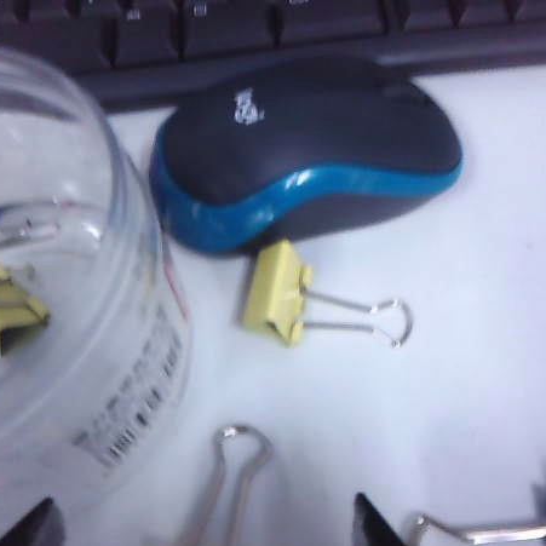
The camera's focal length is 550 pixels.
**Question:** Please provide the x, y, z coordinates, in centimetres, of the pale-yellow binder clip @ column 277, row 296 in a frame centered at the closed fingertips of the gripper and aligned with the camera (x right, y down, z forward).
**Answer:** (1.3, -3.5, 5.5)

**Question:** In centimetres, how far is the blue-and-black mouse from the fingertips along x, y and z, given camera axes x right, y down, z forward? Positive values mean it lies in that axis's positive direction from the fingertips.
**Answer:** (2.0, -7.5, 5.3)

